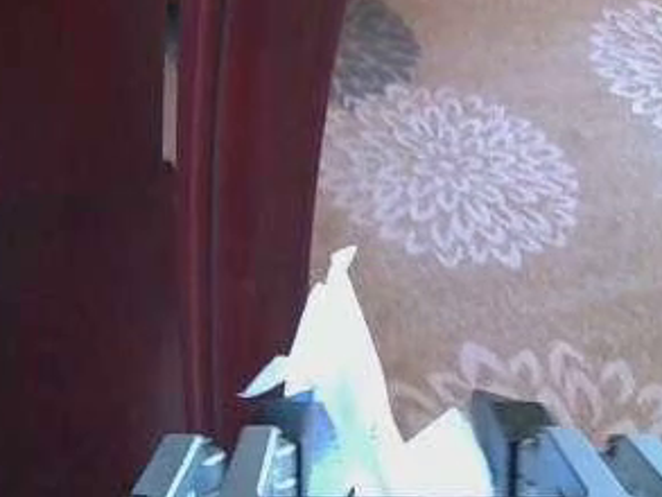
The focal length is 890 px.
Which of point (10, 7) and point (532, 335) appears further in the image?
point (532, 335)

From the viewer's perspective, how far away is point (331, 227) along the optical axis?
953mm

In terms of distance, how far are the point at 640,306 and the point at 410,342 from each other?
0.266 m

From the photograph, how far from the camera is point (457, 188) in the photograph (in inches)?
40.67

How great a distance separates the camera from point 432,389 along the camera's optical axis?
2.711ft

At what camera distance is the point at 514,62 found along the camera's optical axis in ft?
4.098

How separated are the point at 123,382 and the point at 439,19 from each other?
804 mm

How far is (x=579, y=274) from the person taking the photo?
95.9 cm

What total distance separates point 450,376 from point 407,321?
0.240ft

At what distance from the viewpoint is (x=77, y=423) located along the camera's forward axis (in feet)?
2.264

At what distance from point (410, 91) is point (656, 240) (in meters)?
0.367

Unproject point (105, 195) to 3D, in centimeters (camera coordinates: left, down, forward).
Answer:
(21.6, -5.2, 85.4)

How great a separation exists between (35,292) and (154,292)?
0.101 meters

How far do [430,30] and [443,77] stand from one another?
119 mm

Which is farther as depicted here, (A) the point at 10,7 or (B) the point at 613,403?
(B) the point at 613,403

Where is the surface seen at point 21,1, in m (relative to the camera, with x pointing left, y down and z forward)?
(0.246, -0.197, 0.702)

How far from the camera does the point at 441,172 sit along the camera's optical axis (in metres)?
1.049

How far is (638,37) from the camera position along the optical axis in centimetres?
135.3

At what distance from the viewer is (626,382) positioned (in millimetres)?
861

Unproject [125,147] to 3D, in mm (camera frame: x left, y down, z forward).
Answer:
(195, -96, 845)
